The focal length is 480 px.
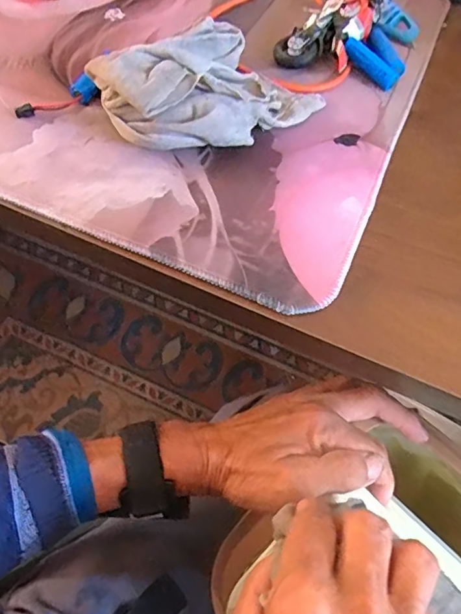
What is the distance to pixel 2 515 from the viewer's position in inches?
10.51

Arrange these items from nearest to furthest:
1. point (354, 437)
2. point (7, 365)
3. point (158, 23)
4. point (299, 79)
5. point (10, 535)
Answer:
point (10, 535)
point (354, 437)
point (299, 79)
point (158, 23)
point (7, 365)

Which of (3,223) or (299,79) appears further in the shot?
(3,223)

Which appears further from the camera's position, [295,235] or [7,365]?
[7,365]

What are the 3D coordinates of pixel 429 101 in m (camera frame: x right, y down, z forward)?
(0.159, -0.164, 0.380)

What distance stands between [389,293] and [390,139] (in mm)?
134

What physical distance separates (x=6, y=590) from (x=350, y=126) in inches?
20.10

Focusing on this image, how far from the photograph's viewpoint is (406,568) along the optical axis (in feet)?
0.71

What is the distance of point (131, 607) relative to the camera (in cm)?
38.9

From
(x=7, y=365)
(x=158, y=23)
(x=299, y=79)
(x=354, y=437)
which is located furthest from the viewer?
(x=7, y=365)

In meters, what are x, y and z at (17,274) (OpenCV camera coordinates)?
(-0.534, -0.082, 1.196)

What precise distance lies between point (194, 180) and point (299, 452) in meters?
0.19

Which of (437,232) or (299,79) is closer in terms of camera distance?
(437,232)

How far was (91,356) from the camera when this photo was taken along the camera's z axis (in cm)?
108.1

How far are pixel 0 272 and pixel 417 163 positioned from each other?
110.9 cm

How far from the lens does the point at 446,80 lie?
15.67 inches

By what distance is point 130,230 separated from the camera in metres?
0.30

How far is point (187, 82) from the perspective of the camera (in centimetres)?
30.6

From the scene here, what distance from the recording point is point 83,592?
0.40 metres

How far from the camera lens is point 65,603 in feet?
1.27

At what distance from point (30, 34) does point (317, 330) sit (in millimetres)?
351

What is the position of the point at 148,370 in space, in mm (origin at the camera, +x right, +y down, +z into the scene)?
(-186, 143, 1079)

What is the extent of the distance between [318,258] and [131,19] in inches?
11.65
